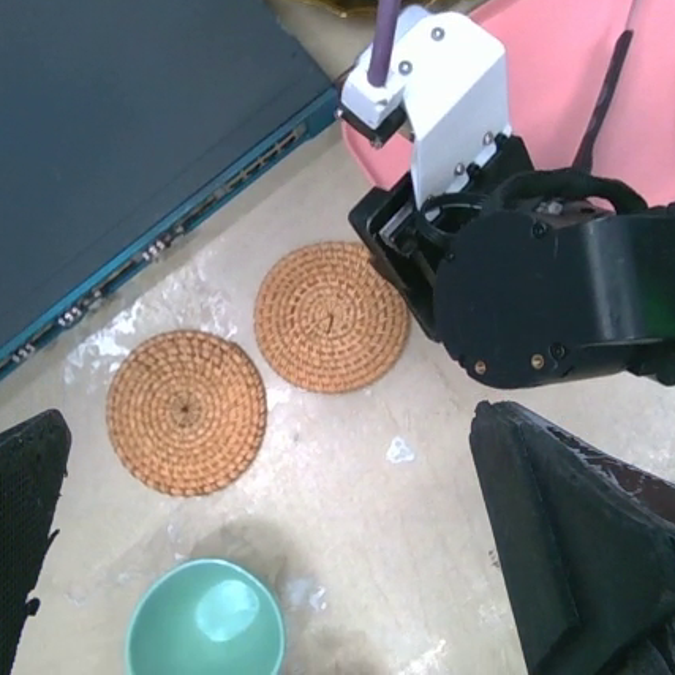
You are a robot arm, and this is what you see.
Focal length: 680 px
Would the teal cup at pixel 206,623 be on the left or right hand side of a person looking over the camera's shoulder? Answer: Left.
Which side of the image is free of the teal cup at pixel 206,623, left or right? Answer: Right.
